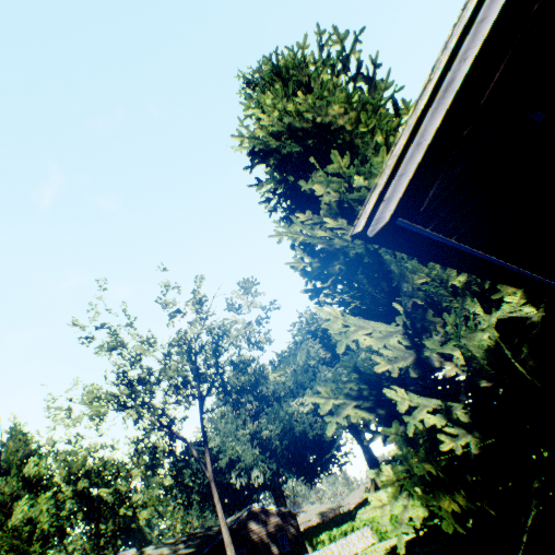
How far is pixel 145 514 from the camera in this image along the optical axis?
42.4 meters

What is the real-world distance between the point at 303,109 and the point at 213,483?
25533mm

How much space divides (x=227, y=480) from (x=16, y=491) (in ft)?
83.1

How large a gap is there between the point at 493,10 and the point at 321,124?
9808mm

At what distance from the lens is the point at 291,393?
5421 centimetres

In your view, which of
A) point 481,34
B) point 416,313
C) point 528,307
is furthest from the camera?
point 416,313

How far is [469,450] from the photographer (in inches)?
268

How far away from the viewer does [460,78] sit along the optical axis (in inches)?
99.9

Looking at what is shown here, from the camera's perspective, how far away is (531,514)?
216 inches

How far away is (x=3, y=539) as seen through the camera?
63.1 ft

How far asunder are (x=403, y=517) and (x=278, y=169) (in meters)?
10.6

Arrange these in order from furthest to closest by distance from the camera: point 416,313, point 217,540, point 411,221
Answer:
point 217,540 > point 416,313 > point 411,221

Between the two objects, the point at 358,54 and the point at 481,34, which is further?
the point at 358,54

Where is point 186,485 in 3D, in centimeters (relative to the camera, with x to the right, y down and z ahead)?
(-1300, 2966, 4710)

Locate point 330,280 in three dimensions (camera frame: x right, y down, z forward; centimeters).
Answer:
(156, 11, 1053)

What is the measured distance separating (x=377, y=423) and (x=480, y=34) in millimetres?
7609

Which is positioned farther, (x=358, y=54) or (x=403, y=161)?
(x=358, y=54)

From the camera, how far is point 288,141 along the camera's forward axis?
12.4 metres

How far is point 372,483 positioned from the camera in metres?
53.7

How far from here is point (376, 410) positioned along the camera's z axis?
27.3 ft

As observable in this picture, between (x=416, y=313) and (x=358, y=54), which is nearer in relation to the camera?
(x=416, y=313)

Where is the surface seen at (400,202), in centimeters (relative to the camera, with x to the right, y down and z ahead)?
(94, -56, 279)

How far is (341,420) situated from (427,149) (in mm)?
7012
